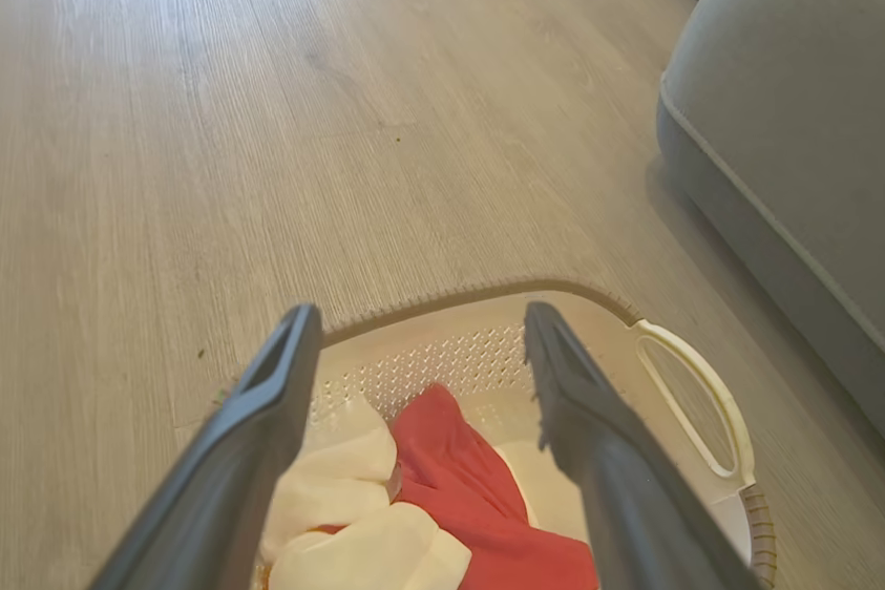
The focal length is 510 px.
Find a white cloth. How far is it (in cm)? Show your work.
Pixel: (363, 583)
Edges: (269, 576), (462, 576)
Span in the image = 462 − 269 = 193 px
Actual span ≈ 11.4 cm
Distance = focal length × actual span / span in the image = 510 × 11.4 / 193 = 30.1 cm
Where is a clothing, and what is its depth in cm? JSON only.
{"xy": [527, 585], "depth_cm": 34.3}
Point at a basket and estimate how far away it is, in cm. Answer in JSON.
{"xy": [447, 341], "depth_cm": 37.6}
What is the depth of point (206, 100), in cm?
65.3
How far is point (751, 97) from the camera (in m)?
0.469
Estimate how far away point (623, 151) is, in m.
0.695
